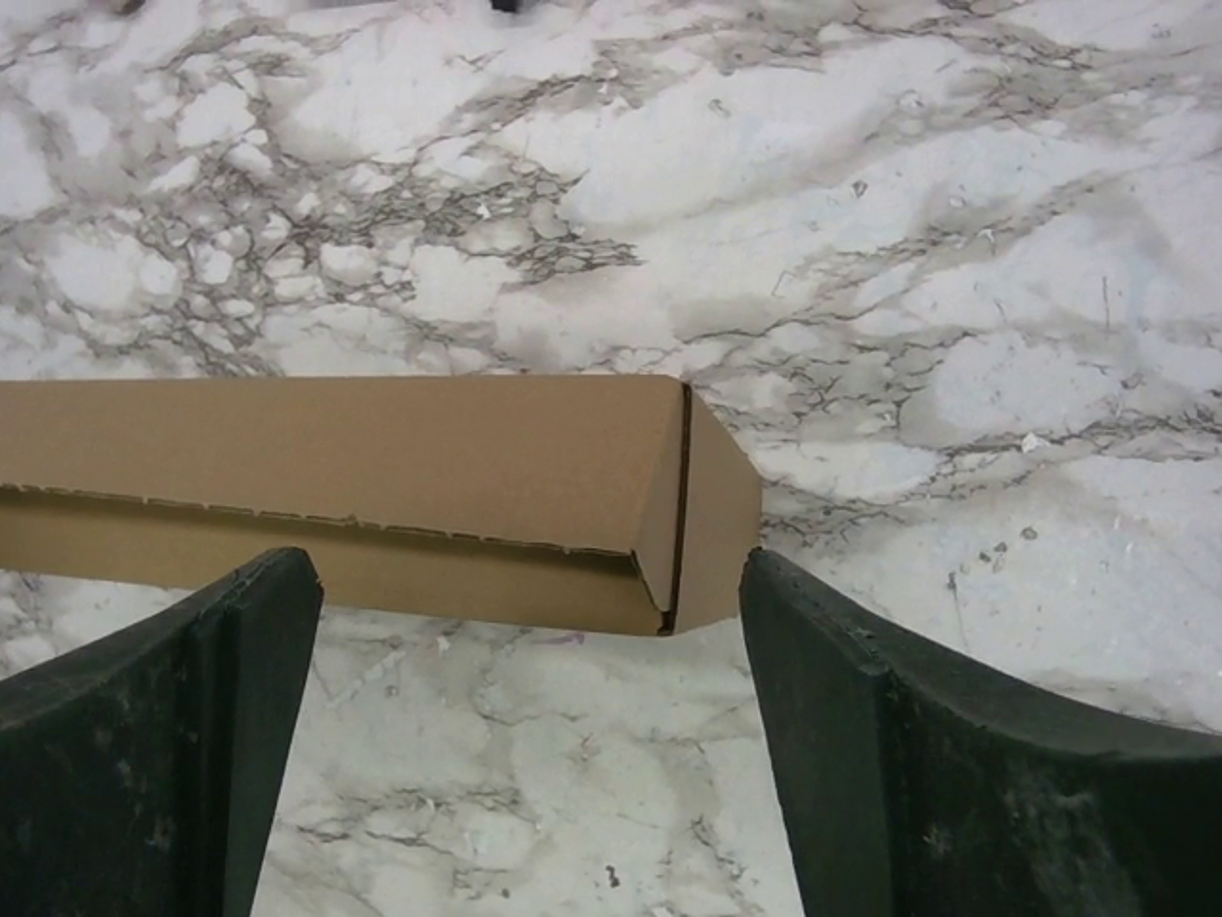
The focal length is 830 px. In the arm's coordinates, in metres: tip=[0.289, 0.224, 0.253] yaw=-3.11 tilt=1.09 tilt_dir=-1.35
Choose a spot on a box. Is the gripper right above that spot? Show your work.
Box: at (312, 476)
Spot straight below the gripper: (611, 580)
Offset right in the picture ≈ -0.070 m
Offset up in the picture ≈ 0.026 m
Picture right, in the arm's axes = (cos(yaw), sin(yaw)) = (cos(-3.11), sin(-3.11)) = (-1.000, -0.032)
Picture up, in the arm's axes = (-sin(yaw), cos(yaw)) = (0.032, -1.000)
Move = offset right * picture right + offset up * picture up = -0.070 * (-1.000, -0.032) + 0.026 * (0.032, -1.000) = (0.071, -0.024) m
New position = tip + move = (0.289, 0.224) + (0.071, -0.024) = (0.360, 0.200) m
Length of the move = sqrt(0.071^2 + (-0.024)^2) = 0.075 m
Lined up (within 0.02 m)? 0.075 >= 0.02, so no
